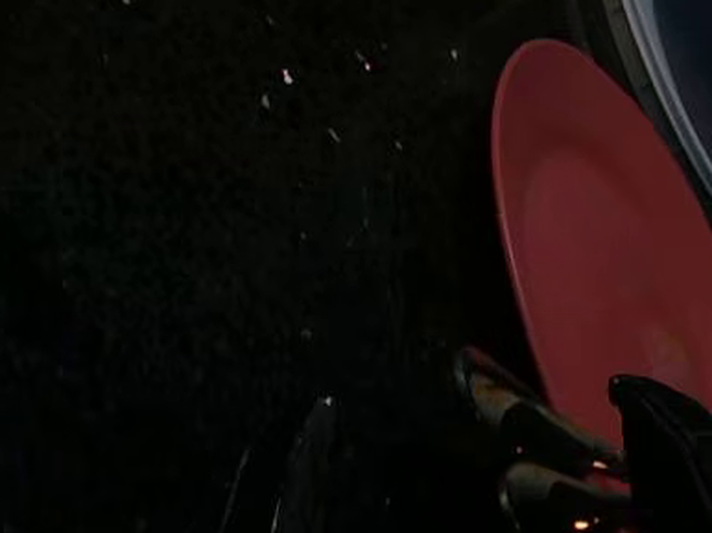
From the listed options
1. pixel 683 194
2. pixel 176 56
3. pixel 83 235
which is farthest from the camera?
pixel 683 194

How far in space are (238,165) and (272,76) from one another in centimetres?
2.9

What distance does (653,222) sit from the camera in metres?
0.329

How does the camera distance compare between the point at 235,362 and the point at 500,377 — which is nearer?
the point at 235,362

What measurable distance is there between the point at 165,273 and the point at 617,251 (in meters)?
0.204

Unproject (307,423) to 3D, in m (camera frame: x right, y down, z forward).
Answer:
(-0.007, 0.021, 0.102)

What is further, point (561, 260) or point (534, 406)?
point (561, 260)

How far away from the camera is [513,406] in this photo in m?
0.167

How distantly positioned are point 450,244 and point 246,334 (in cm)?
8.0

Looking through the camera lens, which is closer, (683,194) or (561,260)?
(561,260)

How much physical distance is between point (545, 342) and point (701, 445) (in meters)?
0.127

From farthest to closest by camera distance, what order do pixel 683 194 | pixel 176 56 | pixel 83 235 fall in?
pixel 683 194 > pixel 176 56 > pixel 83 235

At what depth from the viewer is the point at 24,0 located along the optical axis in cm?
13.4

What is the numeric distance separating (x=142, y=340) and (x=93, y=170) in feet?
0.100

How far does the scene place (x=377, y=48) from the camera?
21.4 cm

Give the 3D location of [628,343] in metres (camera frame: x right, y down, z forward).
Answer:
(0.098, 0.028, 0.262)

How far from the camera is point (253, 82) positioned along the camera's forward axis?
0.561 feet

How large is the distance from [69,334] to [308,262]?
5.9 cm

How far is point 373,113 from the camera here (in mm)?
201

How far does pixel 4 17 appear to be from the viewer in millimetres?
130

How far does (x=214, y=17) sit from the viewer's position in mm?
169

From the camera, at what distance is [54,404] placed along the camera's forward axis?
0.370ft

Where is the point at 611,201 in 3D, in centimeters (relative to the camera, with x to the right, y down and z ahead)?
(10.6, -2.7, 30.5)
